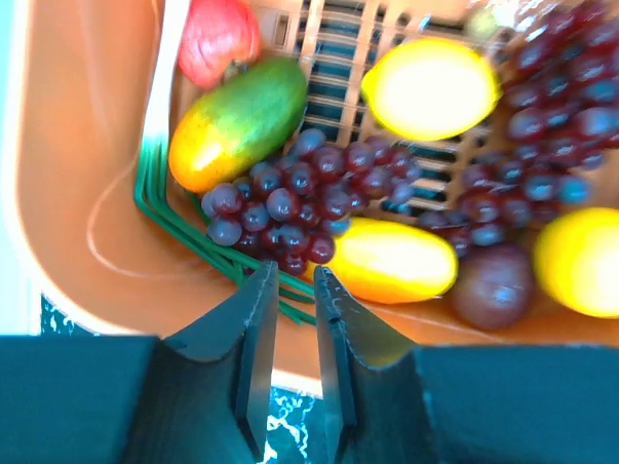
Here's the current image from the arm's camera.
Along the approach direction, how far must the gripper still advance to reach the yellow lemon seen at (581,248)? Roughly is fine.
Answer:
approx. 6 cm
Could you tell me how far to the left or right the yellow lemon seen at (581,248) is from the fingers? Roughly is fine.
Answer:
right by 16 cm
